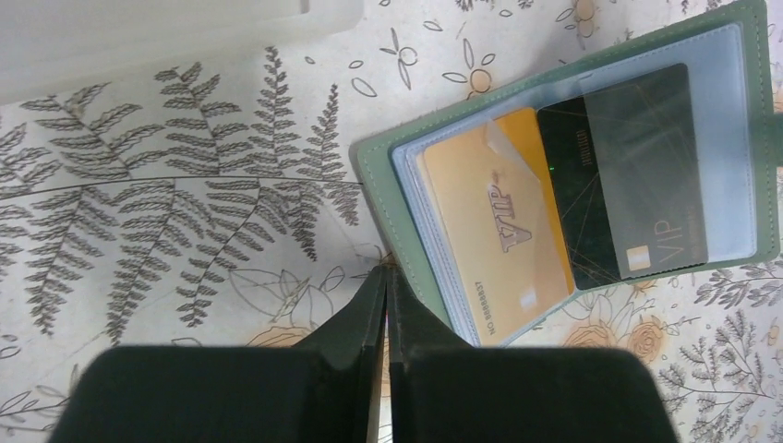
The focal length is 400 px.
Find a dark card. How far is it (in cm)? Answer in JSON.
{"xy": [634, 147], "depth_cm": 15.1}
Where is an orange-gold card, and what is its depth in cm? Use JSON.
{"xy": [485, 184], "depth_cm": 15.2}
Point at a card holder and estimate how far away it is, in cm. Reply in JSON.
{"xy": [740, 129], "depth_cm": 14.1}
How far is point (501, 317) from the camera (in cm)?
16.3
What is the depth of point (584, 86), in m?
0.15
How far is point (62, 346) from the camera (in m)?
0.12
